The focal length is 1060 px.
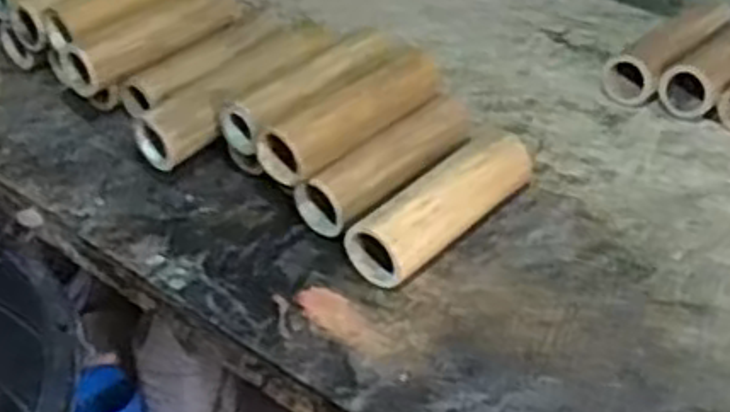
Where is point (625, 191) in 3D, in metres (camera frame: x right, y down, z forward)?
(0.234, -0.013, 0.956)

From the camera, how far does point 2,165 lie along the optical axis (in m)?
0.997

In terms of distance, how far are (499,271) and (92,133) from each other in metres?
0.431

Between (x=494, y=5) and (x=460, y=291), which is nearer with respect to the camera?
(x=460, y=291)

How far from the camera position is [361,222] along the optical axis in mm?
850

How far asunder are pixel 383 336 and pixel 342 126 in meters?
0.191

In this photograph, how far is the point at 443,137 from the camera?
94.9 cm

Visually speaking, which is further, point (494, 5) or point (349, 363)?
point (494, 5)

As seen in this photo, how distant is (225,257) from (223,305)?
54 millimetres

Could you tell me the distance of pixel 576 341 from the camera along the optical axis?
804 mm

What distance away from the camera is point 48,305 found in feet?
2.812

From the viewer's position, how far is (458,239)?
0.870m

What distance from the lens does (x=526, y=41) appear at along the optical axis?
1178mm

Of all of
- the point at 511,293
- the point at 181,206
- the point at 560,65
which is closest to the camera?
the point at 511,293

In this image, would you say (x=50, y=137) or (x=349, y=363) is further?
(x=50, y=137)

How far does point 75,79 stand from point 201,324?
0.324 meters

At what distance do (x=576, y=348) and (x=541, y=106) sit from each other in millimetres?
333

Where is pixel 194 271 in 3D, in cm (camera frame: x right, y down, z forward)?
(-14.1, 5.4, 87.7)

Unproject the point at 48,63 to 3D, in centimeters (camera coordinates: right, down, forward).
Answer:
(-32.7, -14.7, 109.8)

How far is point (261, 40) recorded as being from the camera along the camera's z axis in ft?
3.469

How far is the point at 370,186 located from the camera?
0.902 metres

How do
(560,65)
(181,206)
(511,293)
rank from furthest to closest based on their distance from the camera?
(560,65)
(181,206)
(511,293)

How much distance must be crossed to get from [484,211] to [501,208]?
1.64 inches
